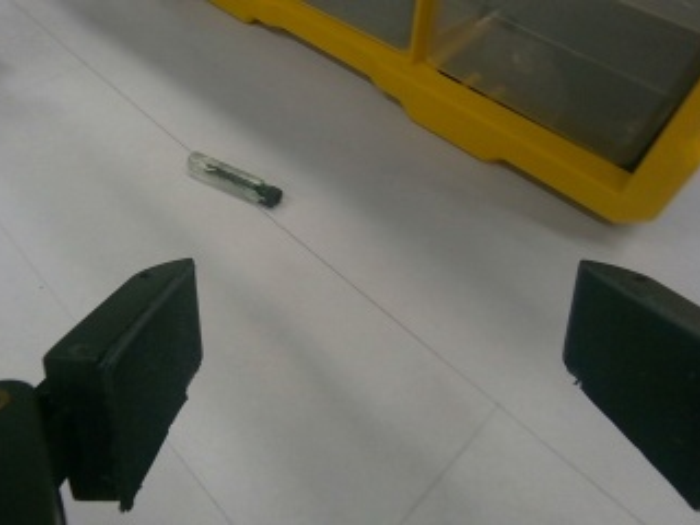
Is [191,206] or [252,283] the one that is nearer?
[252,283]

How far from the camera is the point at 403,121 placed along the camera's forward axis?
0.867 ft

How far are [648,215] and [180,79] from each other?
0.845 feet

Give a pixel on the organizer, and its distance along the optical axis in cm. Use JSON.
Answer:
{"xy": [532, 141], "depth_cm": 21.9}

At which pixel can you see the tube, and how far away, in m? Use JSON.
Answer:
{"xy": [235, 178], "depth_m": 0.228}

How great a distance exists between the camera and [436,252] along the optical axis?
215 millimetres

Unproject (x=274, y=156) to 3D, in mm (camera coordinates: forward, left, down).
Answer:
(248, 40, -55)

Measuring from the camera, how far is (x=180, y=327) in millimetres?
86

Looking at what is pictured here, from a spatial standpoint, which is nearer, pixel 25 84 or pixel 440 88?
pixel 440 88

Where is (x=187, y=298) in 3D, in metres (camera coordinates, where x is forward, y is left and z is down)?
(0.089, 0.031, 0.007)

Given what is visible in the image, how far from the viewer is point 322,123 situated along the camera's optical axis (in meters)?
0.263

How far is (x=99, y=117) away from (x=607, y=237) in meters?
0.271

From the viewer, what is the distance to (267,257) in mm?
211

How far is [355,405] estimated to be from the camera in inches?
6.90

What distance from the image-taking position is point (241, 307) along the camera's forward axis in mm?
197

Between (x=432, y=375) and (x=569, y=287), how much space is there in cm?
7.5

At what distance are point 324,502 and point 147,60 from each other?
274 mm

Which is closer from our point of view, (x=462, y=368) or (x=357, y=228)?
(x=462, y=368)

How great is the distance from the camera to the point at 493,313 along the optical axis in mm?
198
